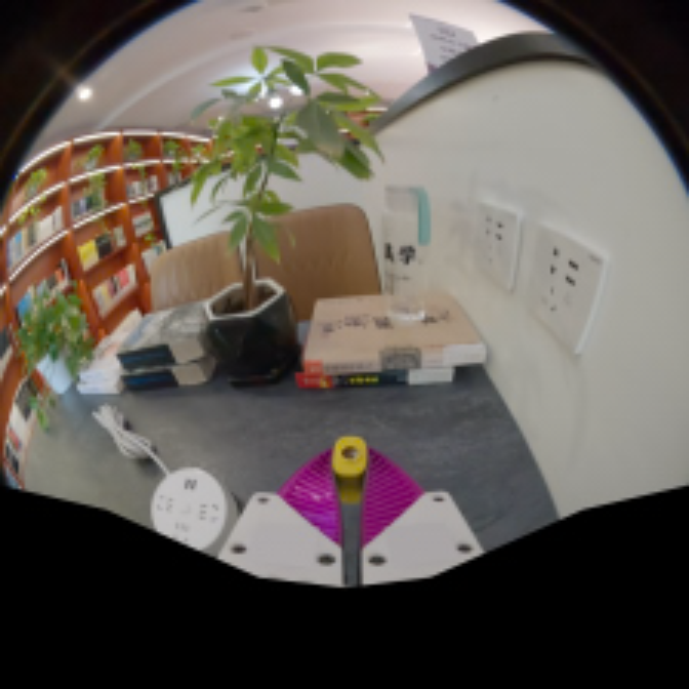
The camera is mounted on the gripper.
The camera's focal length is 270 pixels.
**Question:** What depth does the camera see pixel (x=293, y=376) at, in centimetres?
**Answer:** The camera is 38.3 centimetres from pixel (x=293, y=376).

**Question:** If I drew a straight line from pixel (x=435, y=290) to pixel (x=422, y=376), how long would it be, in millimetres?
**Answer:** That's roughly 251 millimetres.

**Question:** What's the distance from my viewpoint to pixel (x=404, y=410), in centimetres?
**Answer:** Somewhere near 31.2 centimetres.

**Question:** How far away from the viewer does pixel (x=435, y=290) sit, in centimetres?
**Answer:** Depth: 51.9 centimetres.

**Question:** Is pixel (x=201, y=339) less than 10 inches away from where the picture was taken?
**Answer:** No

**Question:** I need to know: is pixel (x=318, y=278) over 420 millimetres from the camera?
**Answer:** Yes

